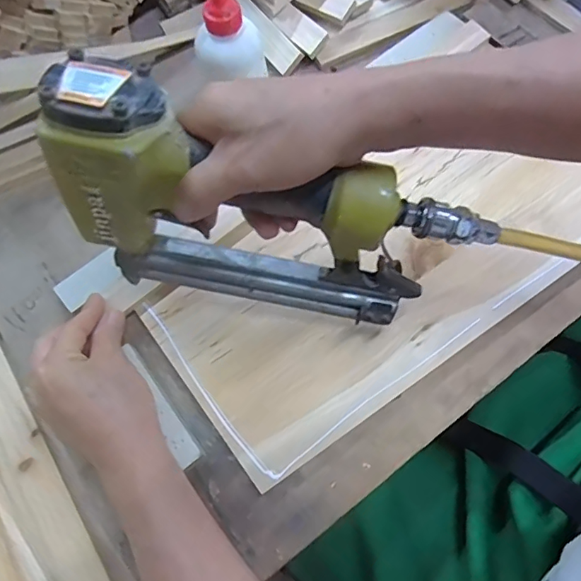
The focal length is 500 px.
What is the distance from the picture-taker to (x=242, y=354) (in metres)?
0.390

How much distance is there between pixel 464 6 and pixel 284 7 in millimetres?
188

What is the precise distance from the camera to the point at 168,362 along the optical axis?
0.396 meters

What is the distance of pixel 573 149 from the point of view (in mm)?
259

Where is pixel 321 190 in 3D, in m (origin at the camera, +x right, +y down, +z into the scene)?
(0.017, -0.055, 0.279)

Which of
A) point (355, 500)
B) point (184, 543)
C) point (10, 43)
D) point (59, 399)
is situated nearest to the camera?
point (184, 543)

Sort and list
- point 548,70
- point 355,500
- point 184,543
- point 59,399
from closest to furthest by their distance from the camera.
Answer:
point 548,70 < point 184,543 < point 59,399 < point 355,500

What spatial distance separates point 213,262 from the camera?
35.7 centimetres

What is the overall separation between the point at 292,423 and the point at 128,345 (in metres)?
0.141

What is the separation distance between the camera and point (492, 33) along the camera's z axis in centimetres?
50.3

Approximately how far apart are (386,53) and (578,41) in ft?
1.036

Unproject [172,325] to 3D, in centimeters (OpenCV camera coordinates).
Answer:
(-9.4, 2.8, 40.4)

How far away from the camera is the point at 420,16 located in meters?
0.524

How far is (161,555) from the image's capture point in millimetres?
286

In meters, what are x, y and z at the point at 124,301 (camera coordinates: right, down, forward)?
(-0.133, 0.009, 0.404)

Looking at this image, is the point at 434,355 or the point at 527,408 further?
the point at 527,408

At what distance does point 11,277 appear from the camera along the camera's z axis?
437mm

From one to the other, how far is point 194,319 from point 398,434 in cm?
18.1

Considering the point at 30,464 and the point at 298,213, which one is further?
the point at 30,464

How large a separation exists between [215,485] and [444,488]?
216mm

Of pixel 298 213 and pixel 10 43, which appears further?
pixel 10 43

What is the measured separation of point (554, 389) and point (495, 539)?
165 mm

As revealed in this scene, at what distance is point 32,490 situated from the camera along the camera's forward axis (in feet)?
1.211
